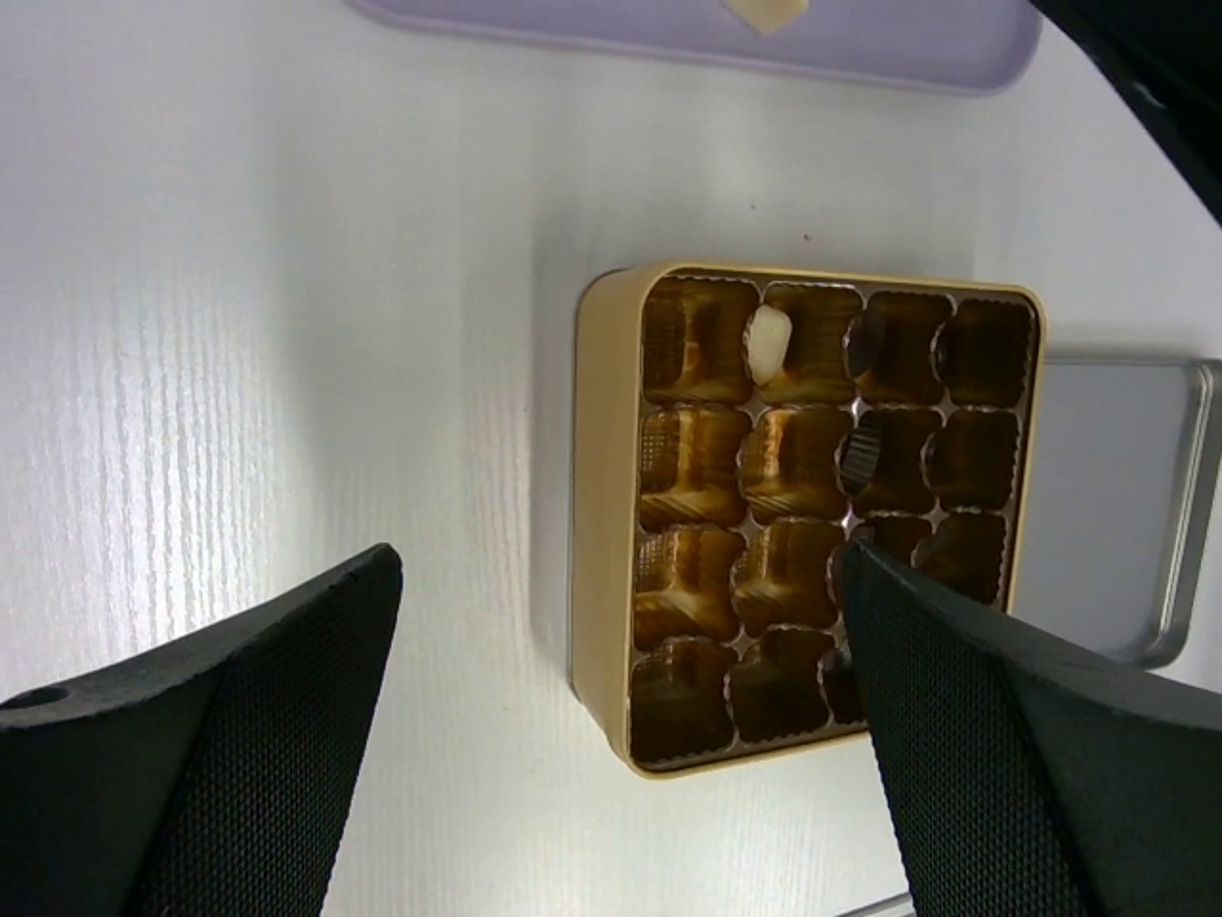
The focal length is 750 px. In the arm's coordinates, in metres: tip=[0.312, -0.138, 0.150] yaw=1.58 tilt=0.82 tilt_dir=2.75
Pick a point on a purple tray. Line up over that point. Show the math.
Purple tray: pixel (944, 46)
Where the gripper would land: (474, 463)
Error right in the image ≈ 0.210 m
Error up in the image ≈ 0.172 m
Image right, in the arm's axes = (cos(yaw), sin(yaw)) = (cos(1.58), sin(1.58)) = (-0.009, 1.000)
Image up, in the arm's axes = (-sin(yaw), cos(yaw)) = (-1.000, -0.009)
Move = error right × image right + error up × image up = 0.210 × (-0.009, 1.000) + 0.172 × (-1.000, -0.009) = (-0.174, 0.208) m
Target = tip + move = (0.312, -0.138) + (-0.174, 0.208) = (0.138, 0.070) m
Distance to move = √((-0.174)² + 0.208²) = 0.271 m
Already lined up (within 0.02 m)? 0.271 ≥ 0.02, so no
